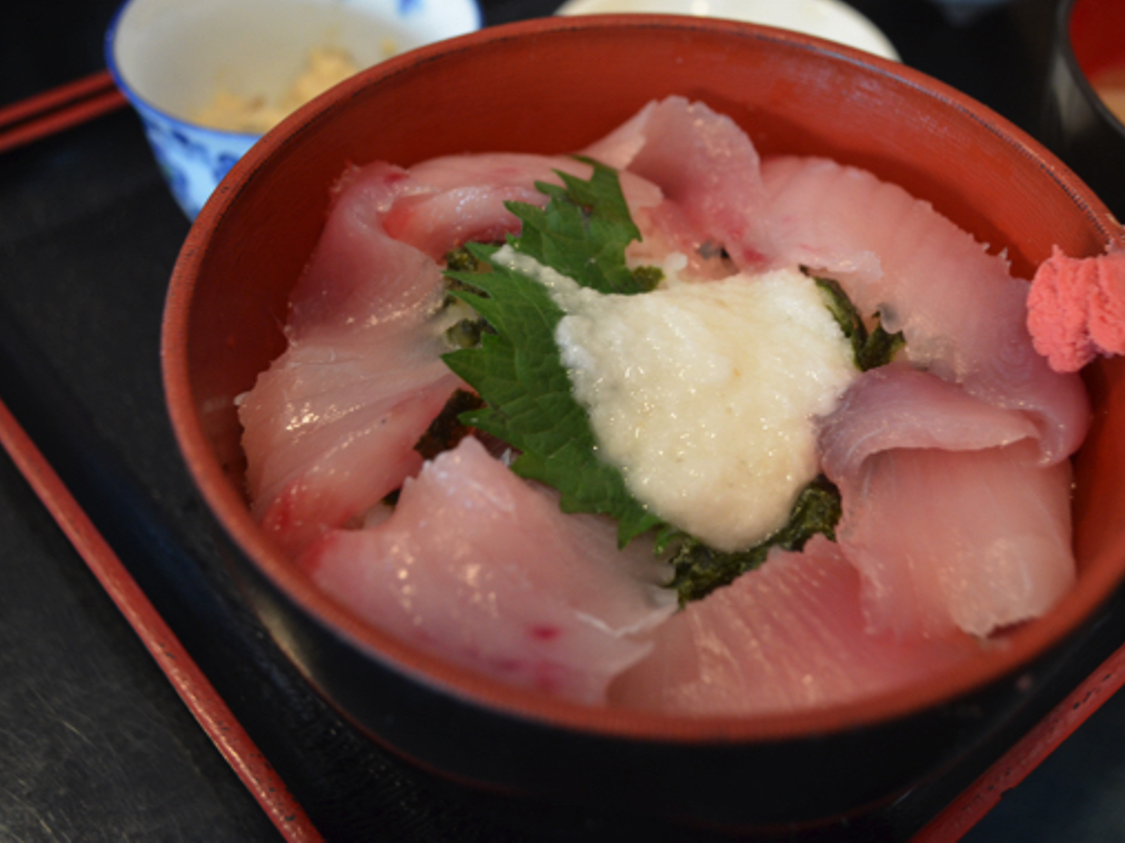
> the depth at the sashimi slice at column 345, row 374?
Depth: 18.8 centimeters.
